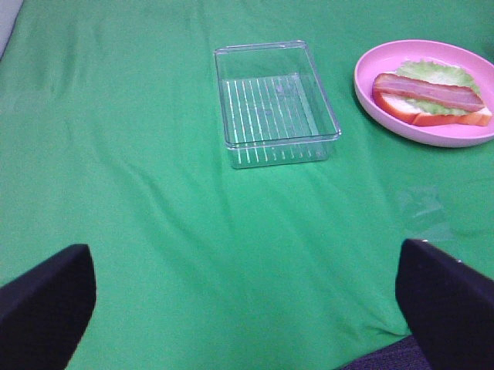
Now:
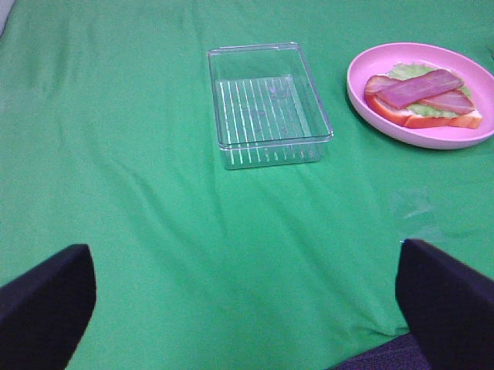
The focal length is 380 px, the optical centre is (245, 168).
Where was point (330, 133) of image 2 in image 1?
[338, 132]
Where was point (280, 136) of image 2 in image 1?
[287, 134]
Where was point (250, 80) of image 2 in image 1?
[257, 79]
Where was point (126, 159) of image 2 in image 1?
[133, 159]
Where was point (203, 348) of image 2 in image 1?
[210, 347]
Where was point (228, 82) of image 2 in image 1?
[234, 81]
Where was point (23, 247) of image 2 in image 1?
[32, 246]
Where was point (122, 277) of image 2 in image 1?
[130, 276]
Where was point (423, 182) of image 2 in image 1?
[432, 180]
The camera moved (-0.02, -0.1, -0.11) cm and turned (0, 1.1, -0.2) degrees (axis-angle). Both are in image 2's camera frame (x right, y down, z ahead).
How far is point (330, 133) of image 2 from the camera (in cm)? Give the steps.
In image 1: (338, 132)
Lens distortion: small
Corrected for the turn = (338, 132) rotated by (0, -1.1, 0.2) degrees = (330, 132)
Disparity in y = 132 - 133 = -1 px, too small to triangulate
Estimated depth ≈ 43.4 cm
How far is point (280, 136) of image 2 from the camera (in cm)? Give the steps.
In image 1: (287, 134)
Lens distortion: small
Corrected for the turn = (287, 134) rotated by (0, -1.1, 0.2) degrees = (280, 134)
Disparity in y = 134 - 136 = -2 px, too small to triangulate
Estimated depth ≈ 49.9 cm
